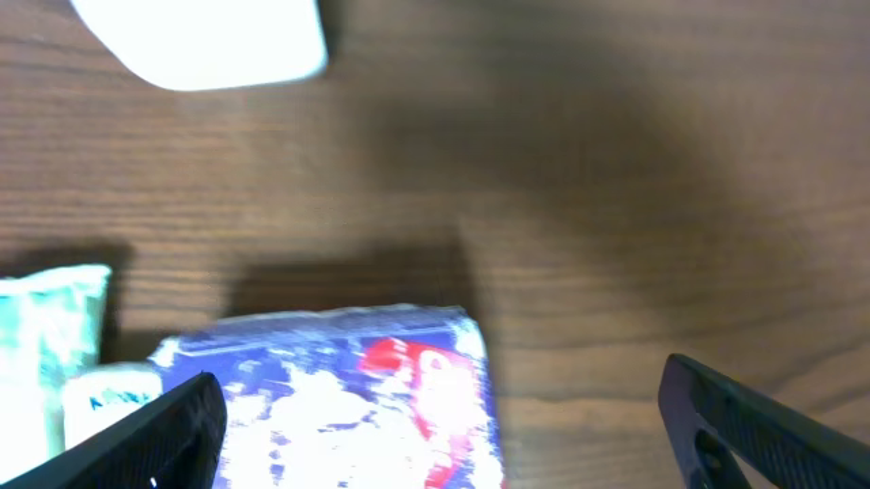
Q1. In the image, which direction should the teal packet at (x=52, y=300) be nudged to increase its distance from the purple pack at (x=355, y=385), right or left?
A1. Left.

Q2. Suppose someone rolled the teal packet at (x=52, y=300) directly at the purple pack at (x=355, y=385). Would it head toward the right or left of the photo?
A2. Right.

